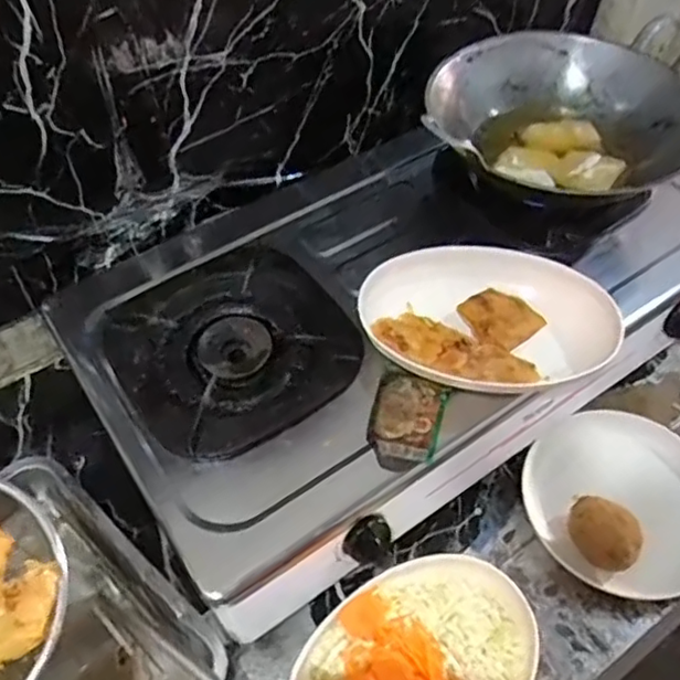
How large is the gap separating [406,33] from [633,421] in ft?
1.653

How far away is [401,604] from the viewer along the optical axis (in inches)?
23.24

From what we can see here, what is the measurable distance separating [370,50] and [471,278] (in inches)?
12.18

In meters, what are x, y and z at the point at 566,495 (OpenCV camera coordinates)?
(0.229, 0.157, 0.686)

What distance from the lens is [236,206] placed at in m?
0.803

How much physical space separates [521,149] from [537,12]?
9.89 inches

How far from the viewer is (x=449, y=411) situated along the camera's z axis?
2.004 ft

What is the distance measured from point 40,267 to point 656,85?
705 millimetres

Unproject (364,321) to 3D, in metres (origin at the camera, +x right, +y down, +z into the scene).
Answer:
(0.023, -0.017, 0.619)

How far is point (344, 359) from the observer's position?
63.6 centimetres

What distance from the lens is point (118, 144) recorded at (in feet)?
2.206

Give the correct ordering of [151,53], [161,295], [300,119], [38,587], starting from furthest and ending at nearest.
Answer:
[300,119], [161,295], [151,53], [38,587]

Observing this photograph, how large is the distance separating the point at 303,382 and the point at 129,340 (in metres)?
0.175

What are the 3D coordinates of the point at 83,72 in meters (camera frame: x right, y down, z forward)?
(-0.229, -0.239, 0.607)

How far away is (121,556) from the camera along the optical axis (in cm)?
62.9

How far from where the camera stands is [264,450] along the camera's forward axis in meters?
0.580

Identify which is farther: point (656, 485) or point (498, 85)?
point (498, 85)

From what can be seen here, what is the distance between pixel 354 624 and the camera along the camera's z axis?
57.4cm

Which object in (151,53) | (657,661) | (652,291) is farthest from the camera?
(657,661)

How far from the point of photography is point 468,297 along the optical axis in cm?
66.7

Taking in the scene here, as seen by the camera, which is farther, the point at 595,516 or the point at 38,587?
the point at 595,516

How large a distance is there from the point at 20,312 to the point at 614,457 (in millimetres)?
647

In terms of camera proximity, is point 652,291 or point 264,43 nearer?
point 264,43
